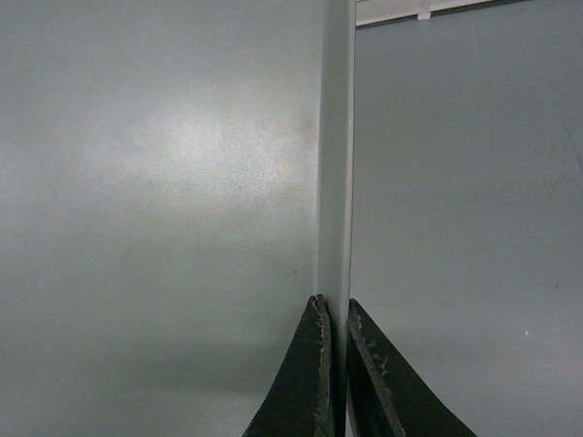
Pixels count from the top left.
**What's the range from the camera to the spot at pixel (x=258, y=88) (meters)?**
0.119 meters

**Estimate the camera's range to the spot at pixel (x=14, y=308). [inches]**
4.9 inches

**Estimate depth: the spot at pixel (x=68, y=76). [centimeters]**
13.3 centimeters

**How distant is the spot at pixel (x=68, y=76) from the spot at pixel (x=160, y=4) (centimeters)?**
3.9 centimeters

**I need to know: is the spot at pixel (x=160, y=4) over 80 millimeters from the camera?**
yes

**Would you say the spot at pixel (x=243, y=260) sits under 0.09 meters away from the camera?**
no

